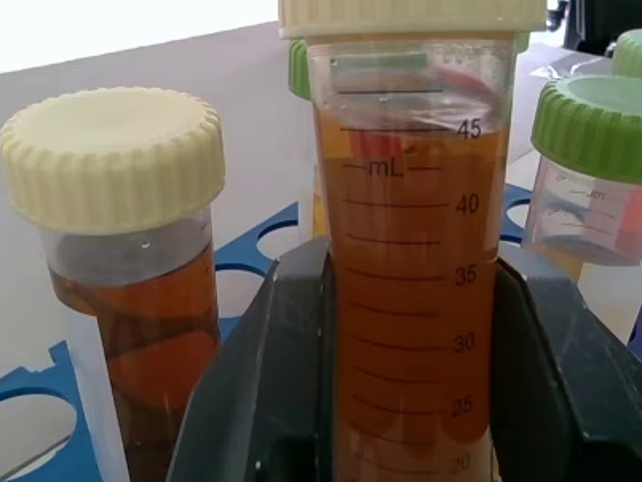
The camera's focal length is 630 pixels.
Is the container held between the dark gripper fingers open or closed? It is closed with a screw-on lid.
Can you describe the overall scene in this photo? A dark gripper holds a clear, graduated container of orange-brown liquid up close to the camera. Other capped containers, some with cream lids and some with green ones, are around it. Flat blue pieces with round holes lie on a pale surface behind.
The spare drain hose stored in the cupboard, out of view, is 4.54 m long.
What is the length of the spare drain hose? 4.54 m
I'm wondering how far the cream cap seen at (114, 169) is from the spot at (384, 64). In cm, please. No need to be exact. Don't use digits. Five centimetres.
Camera-to-cream cap seen at (114, 169) range? In cm, please. No need to be exact. Don't use digits. Ten centimetres.
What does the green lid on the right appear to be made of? It appears to be made of plastic.
